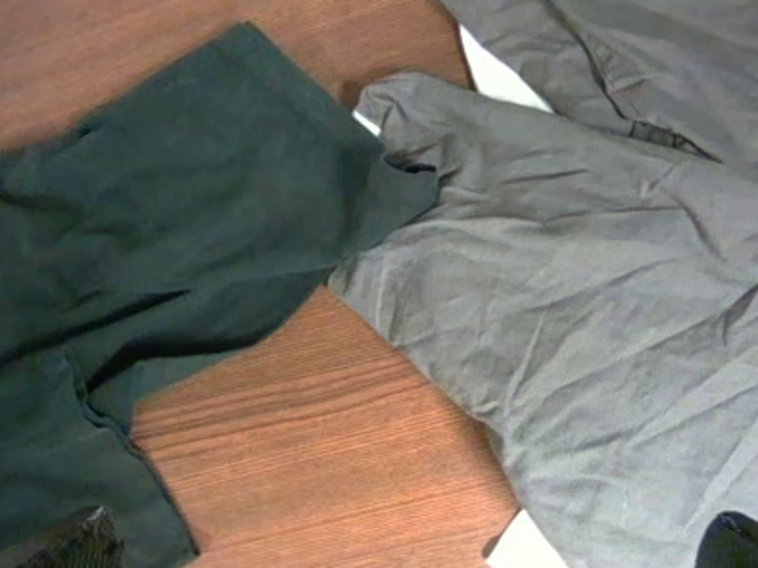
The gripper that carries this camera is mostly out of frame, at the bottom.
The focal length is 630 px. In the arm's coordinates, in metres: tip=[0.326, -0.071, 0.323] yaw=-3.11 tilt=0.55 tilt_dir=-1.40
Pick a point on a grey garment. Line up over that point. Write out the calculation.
Grey garment: at (703, 317)
Where the gripper would land: (454, 421)
Error right in the image ≈ 0.152 m
Error up in the image ≈ 0.066 m
Image right, in the arm's axes = (cos(yaw), sin(yaw)) = (cos(-3.11), sin(-3.11)) = (-1.000, -0.032)
Image up, in the arm's axes = (-sin(yaw), cos(yaw)) = (0.032, -1.000)
Move = error right · image right + error up · image up = 0.152 · (-1.000, -0.032) + 0.066 · (0.032, -1.000) = (-0.150, -0.071) m
Target = tip + move = (0.326, -0.071) + (-0.150, -0.071) = (0.176, -0.142) m
Distance to move = √((-0.150)² + (-0.071)²) = 0.166 m
Lined up to begin with (within 0.02 m)? 0.166 ≥ 0.02, so no
